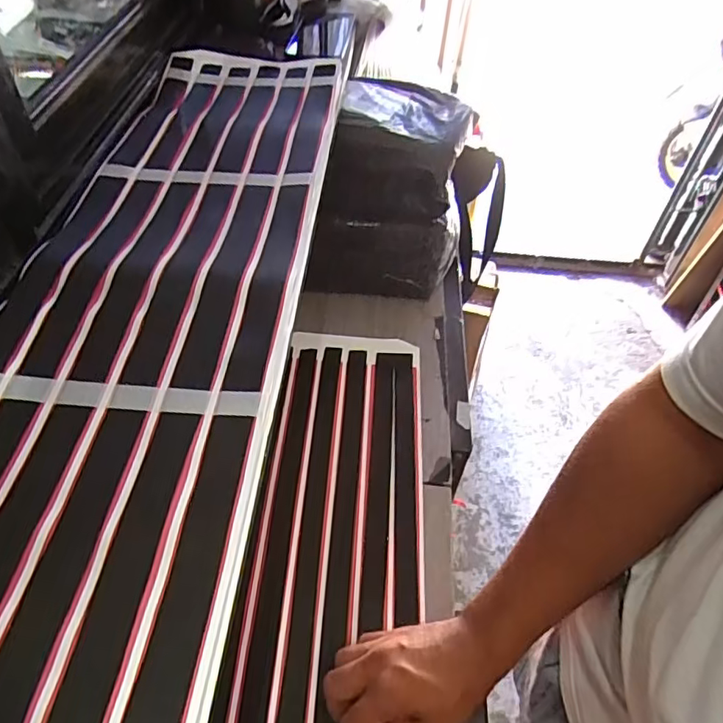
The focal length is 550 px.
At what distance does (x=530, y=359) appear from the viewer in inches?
73.31

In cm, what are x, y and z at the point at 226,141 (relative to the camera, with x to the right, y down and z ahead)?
(-15.5, -25.2, 63.6)

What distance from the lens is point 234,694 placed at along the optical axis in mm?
506

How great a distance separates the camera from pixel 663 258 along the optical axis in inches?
81.91

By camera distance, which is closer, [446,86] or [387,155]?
[387,155]

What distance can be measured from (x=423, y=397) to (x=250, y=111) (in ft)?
1.356

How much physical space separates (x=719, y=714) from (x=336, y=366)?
1.877ft

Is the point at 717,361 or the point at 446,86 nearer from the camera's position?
the point at 717,361

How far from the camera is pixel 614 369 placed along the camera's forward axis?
185.2 cm

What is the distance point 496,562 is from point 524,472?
29.0 cm

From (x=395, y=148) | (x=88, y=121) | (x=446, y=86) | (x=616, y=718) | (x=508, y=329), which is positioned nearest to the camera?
(x=616, y=718)

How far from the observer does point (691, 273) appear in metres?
1.867

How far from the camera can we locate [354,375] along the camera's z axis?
30.71 inches

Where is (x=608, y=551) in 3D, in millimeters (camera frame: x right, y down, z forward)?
(179, 138, 404)

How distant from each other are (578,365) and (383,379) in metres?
1.313

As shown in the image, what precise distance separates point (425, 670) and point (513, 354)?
4.964ft

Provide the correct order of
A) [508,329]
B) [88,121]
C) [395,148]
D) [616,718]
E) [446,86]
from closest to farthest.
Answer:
[616,718], [395,148], [88,121], [446,86], [508,329]

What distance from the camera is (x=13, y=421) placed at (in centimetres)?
34.9

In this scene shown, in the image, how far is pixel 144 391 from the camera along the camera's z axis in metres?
0.363

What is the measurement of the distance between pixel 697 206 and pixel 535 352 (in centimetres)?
72.1

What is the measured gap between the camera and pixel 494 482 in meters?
1.569

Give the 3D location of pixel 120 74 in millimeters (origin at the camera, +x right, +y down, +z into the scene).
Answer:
(-295, -350, 677)

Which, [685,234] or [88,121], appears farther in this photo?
[685,234]
